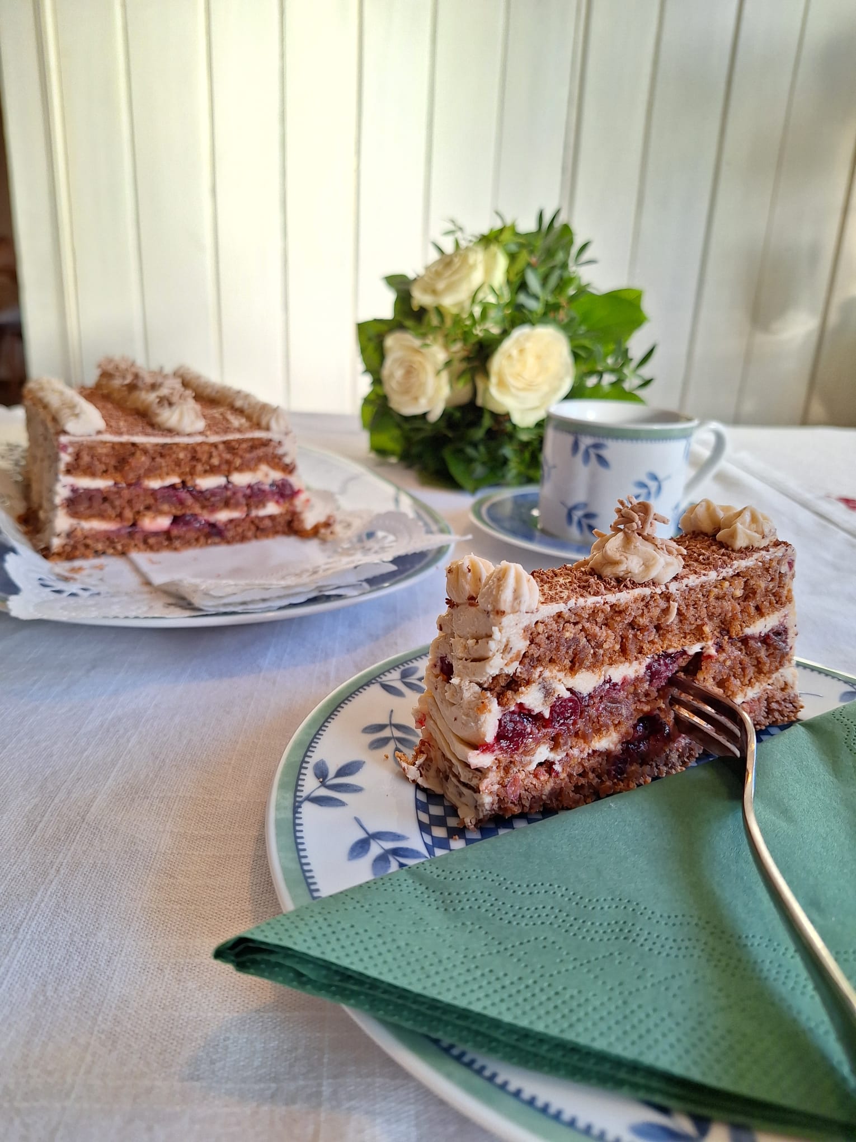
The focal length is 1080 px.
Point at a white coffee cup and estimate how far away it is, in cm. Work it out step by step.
Position in the image: (617, 463)
Opposite edges: (542, 483), (725, 435)
Size in pixels = sqrt((725 - 542)**2 + (483 - 435)**2) = 189 px
Real size ~ 9.4 cm
Depth = focal length * real size / size in pixels = 1080 * 9.4 / 189 = 53.7 cm
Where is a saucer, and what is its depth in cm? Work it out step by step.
Position in the image: (522, 523)
Opposite edges: (477, 499), (587, 554)
Size in pixels = sqrt((587 - 477)**2 + (554 - 499)**2) = 123 px
Real size ~ 6.4 cm
Depth = focal length * real size / size in pixels = 1080 * 6.4 / 123 = 56.2 cm
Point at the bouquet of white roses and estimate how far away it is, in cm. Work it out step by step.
Position in the image: (494, 353)
Opposite edges: (371, 444), (634, 289)
Size in pixels = sqrt((634 - 371)**2 + (444 - 289)**2) = 305 px
Real size ~ 18.2 cm
Depth = focal length * real size / size in pixels = 1080 * 18.2 / 305 = 64.4 cm
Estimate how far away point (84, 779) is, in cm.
36.8
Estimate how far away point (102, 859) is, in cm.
33.7
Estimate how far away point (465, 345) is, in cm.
63.7
